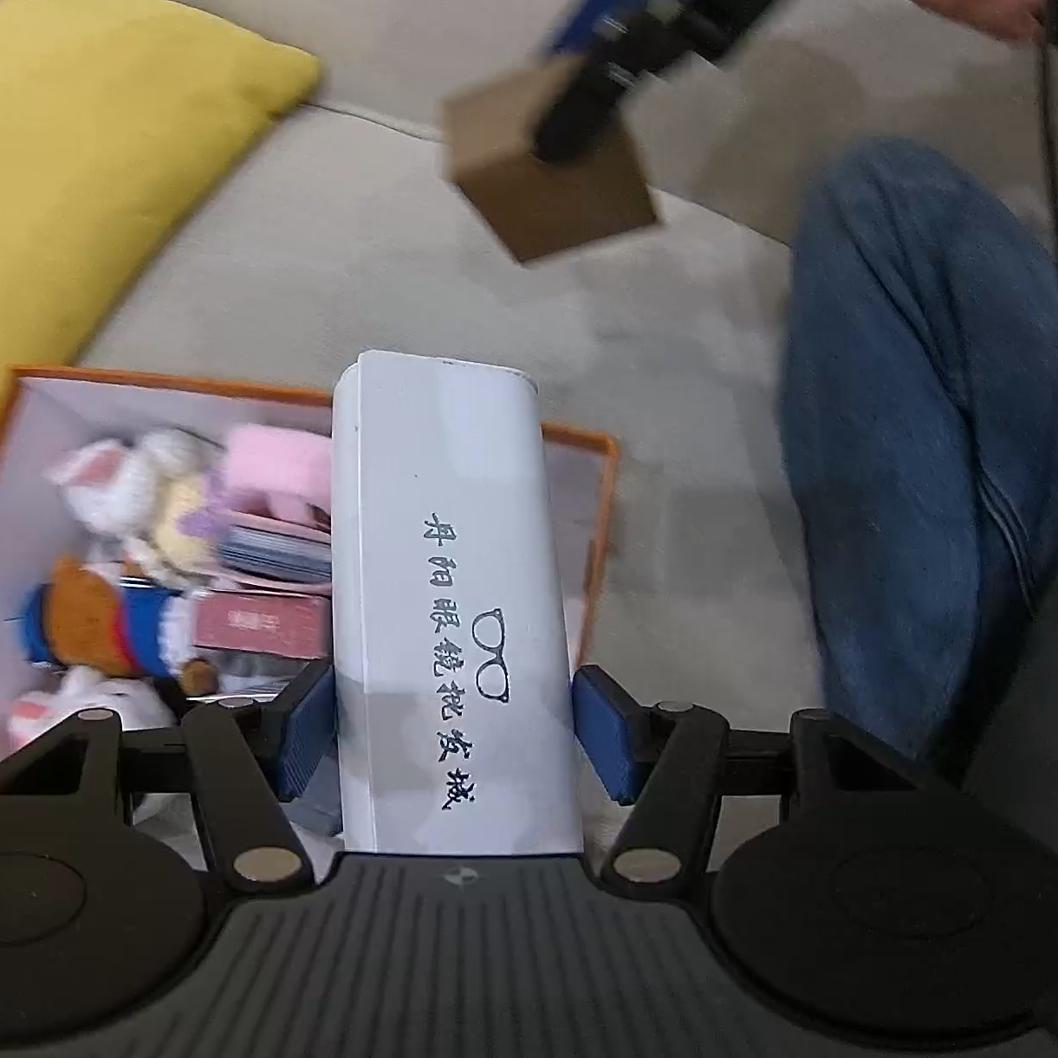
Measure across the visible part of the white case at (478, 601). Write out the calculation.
Real span: about 5.0 cm
Edge pixels: (332, 608), (562, 597)
Span in the image = sqrt((562 - 332)^2 + (608 - 597)^2) = 230 px
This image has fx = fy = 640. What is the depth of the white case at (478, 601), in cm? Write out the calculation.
Depth = focal length * real span / span in the image = 640 * 5.0 / 230 = 13.9 cm
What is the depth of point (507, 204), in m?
0.167
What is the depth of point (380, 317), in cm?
34.4
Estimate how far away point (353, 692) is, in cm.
12.7
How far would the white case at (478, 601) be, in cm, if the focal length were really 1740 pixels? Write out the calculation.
Depth = focal length * real span / span in the image = 1740 * 5.0 / 230 = 37.8 cm
